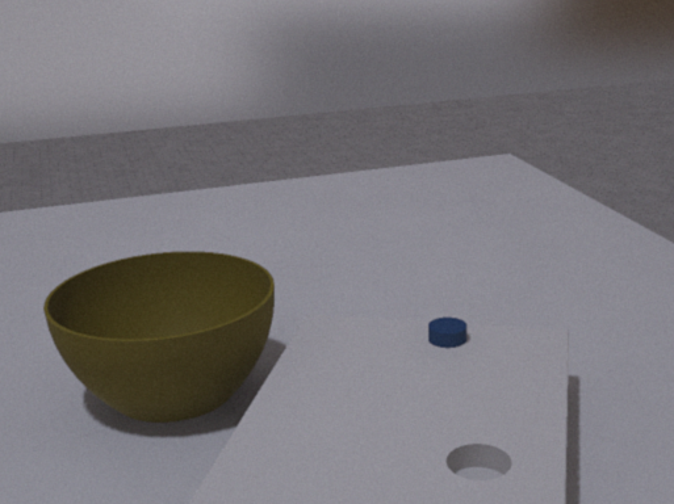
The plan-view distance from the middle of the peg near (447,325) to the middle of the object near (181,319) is 5 in.
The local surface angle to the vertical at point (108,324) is 25°.
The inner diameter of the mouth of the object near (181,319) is 4 in.
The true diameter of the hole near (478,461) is 1 in.
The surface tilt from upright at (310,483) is 90°.
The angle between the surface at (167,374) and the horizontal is 75°.
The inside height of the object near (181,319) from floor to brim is 2 in.
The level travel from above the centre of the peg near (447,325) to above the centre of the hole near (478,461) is 4 in.
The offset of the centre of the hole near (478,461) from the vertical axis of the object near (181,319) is 7 in.
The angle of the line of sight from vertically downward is 69°.
